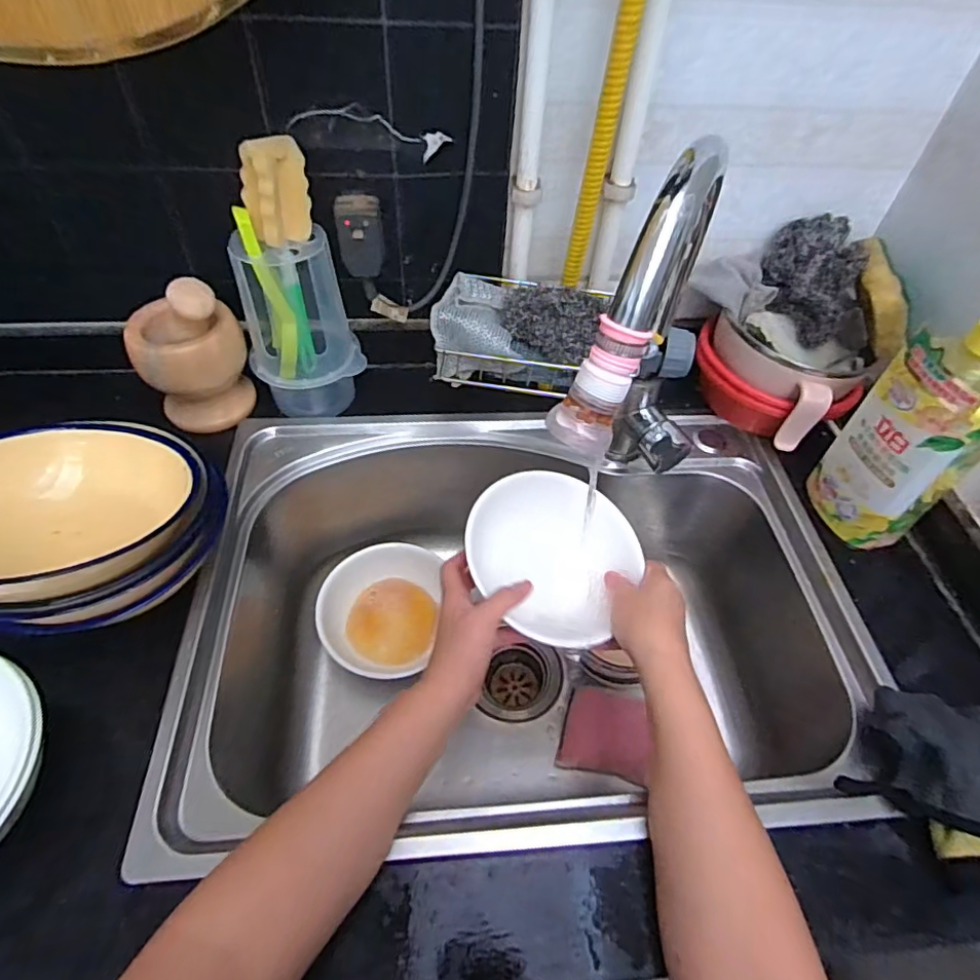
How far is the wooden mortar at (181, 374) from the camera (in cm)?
60.1
